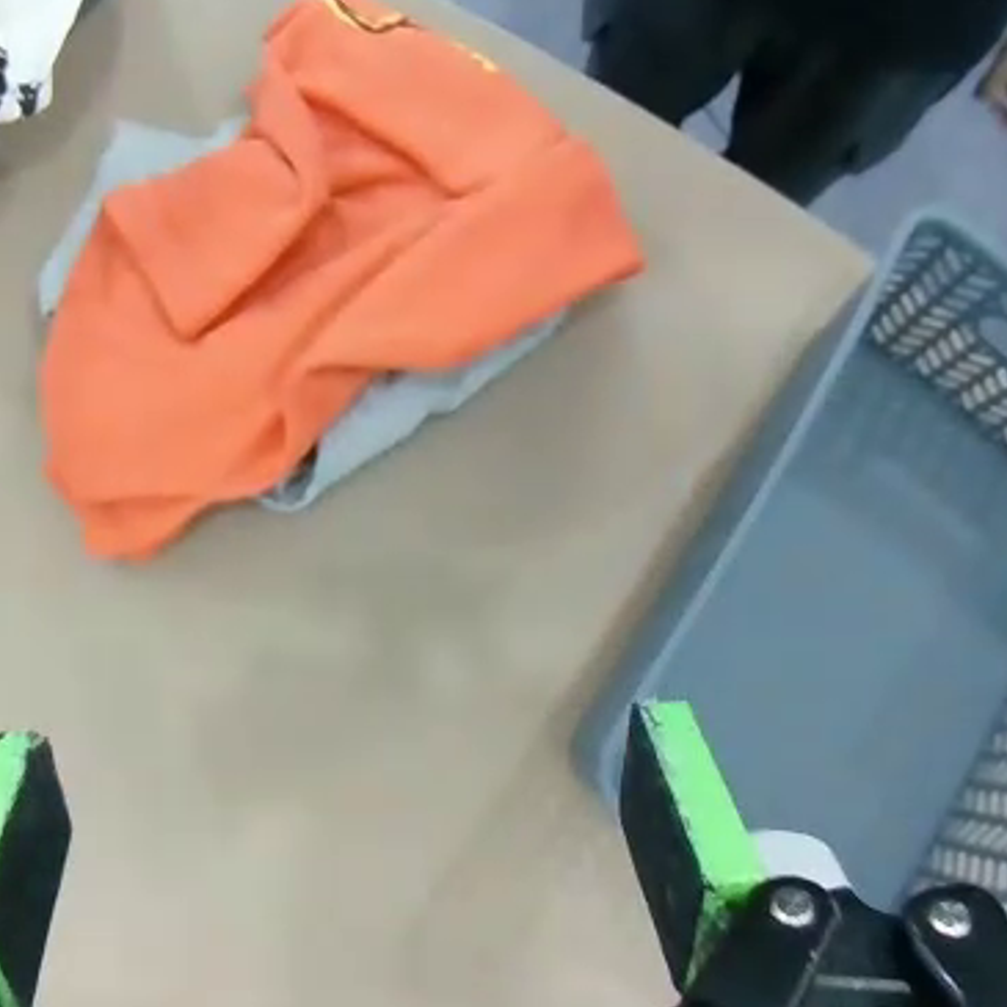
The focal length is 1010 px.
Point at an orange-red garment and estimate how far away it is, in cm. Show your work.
Pixel: (332, 238)
Endpoints: (45, 448), (529, 91)
Size in the image = √((529 − 45)² + (448 − 91)²) = 601 px
Actual size ≈ 29.1 cm
Depth = focal length × actual size / size in the image = 1010 × 29.1 / 601 = 48.9 cm
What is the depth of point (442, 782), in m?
0.467
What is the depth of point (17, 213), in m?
0.526
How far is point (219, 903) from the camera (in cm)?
45.5
